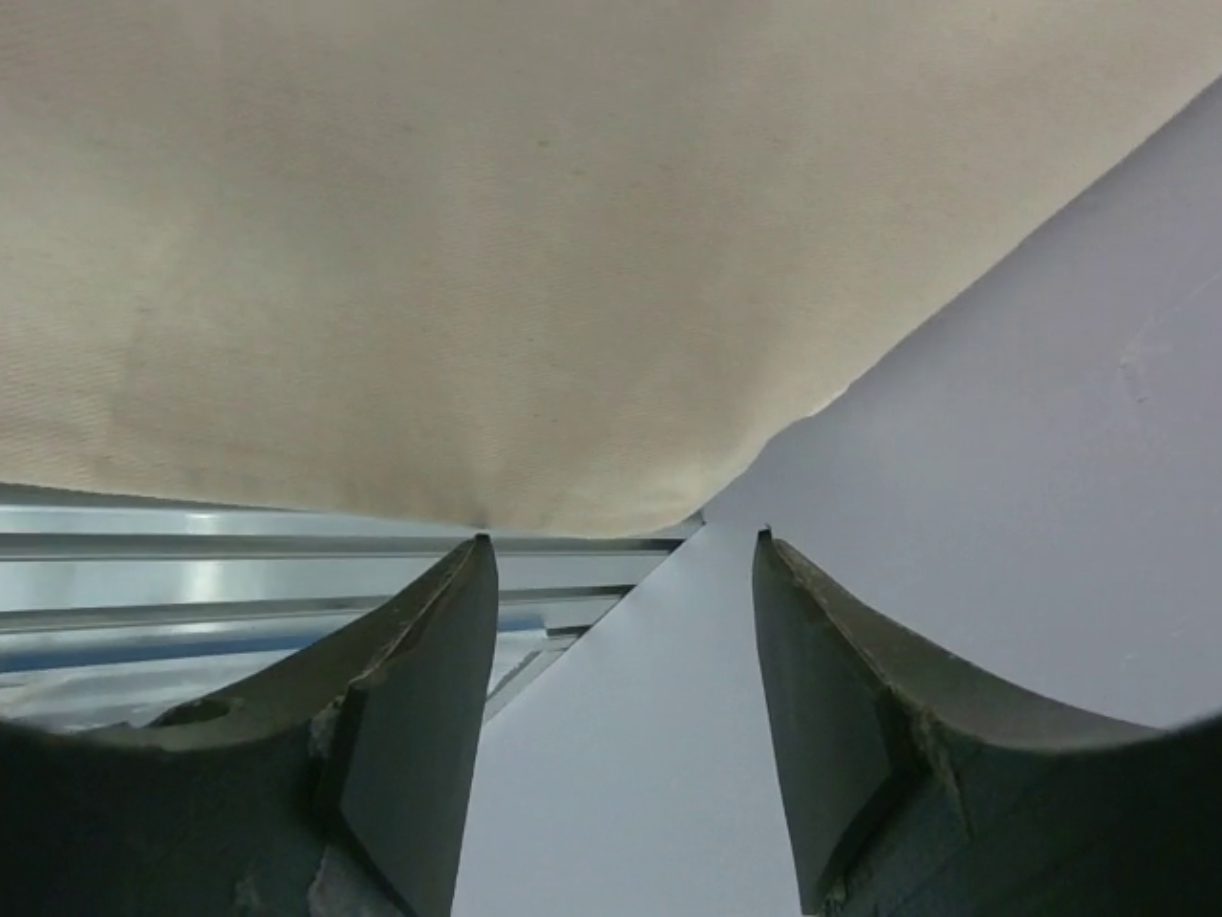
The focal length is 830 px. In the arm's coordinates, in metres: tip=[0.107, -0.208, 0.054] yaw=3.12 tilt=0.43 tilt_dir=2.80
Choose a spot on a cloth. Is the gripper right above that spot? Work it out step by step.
Cloth: at (424, 258)
Where the gripper would land: (563, 427)
Gap right in the picture ≈ -0.016 m
Gap up in the picture ≈ 0.039 m
Picture right, in the arm's axes = (cos(yaw), sin(yaw)) = (cos(3.12), sin(3.12)) = (-1.000, 0.022)
Picture up, in the arm's axes = (-sin(yaw), cos(yaw)) = (-0.022, -1.000)
Move = gap right × picture right + gap up × picture up = -0.016 × (-1.000, 0.022) + 0.039 × (-0.022, -1.000) = (0.015, -0.039) m
New position = tip + move = (0.107, -0.208) + (0.015, -0.039) = (0.122, -0.247) m
Length of the move = √(0.015² + (-0.039)²) = 0.042 m
Lined up (within 0.02 m)? 0.042 ≥ 0.02, so no
